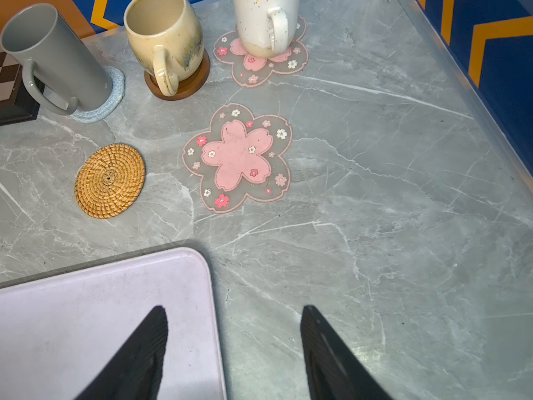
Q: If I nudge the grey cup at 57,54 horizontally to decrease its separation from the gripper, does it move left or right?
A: right
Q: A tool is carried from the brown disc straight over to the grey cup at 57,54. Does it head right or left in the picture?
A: left
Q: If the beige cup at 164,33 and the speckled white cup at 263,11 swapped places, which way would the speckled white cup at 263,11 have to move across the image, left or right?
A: left
